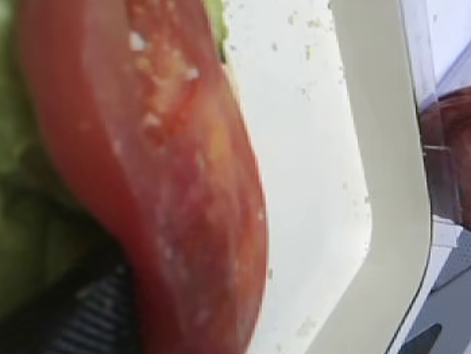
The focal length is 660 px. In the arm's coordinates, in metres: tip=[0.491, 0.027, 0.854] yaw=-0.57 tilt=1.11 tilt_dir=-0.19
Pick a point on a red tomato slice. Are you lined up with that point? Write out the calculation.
Red tomato slice: pixel (139, 118)
Where the gripper would land if lowered straight down: (241, 264)
Error right in the image ~ -0.025 m
Error up in the image ~ 0.030 m
Image right, in the arm's axes = (cos(yaw), sin(yaw)) = (cos(-0.57), sin(-0.57)) = (0.842, -0.540)
Image up, in the arm's axes = (-sin(yaw), cos(yaw)) = (0.540, 0.842)
Move = error right * image right + error up * image up = -0.025 * (0.842, -0.540) + 0.030 * (0.540, 0.842) = (-0.005, 0.039) m
Goal = tip + move = (0.491, 0.027) + (-0.005, 0.039) = (0.486, 0.066) m
Distance to move = sqrt((-0.005)**2 + 0.039**2) = 0.039 m
Lined up (within 0.02 m)? 0.039 >= 0.02, so no
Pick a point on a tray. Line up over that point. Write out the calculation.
Tray: pixel (331, 212)
Where the gripper would land if lowered straight down: (241, 264)
Error right in the image ~ 0.116 m
Error up in the image ~ -0.011 m, ignoring height (the point only appears above the landing spot because of the viewpoint)
Image right, in the arm's axes = (cos(yaw), sin(yaw)) = (cos(-0.57), sin(-0.57)) = (0.842, -0.540)
Image up, in the arm's axes = (-sin(yaw), cos(yaw)) = (0.540, 0.842)
Move = error right * image right + error up * image up = 0.116 * (0.842, -0.540) + (-0.011) * (0.540, 0.842) = (0.092, -0.072) m
Goal = tip + move = (0.491, 0.027) + (0.092, -0.072) = (0.583, -0.045) m
Distance to move = sqrt(0.092**2 + (-0.072)**2) = 0.117 m
Lined up before the move (within 0.02 m)? 0.117 >= 0.02, so no
